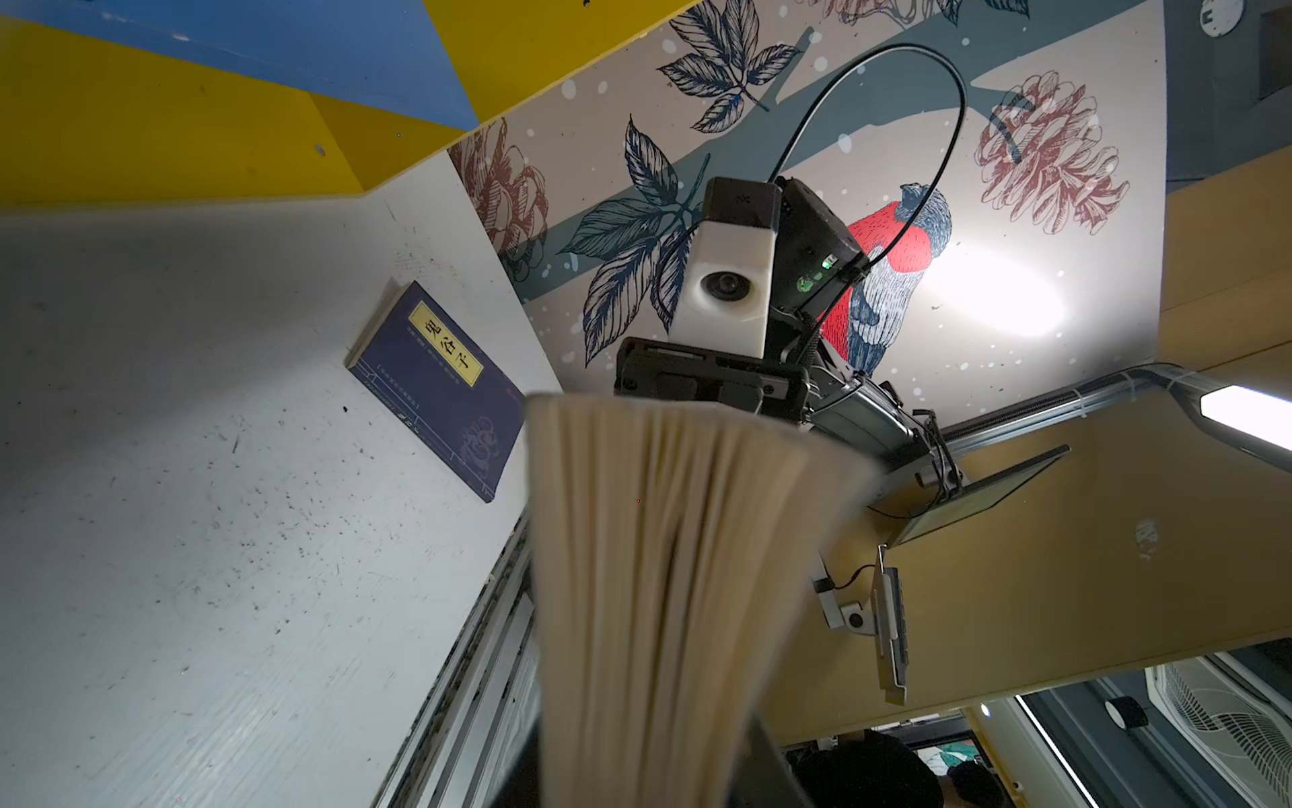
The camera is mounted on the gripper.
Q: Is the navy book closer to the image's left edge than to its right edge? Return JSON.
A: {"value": "yes"}
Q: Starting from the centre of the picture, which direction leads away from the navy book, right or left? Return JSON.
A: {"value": "right"}
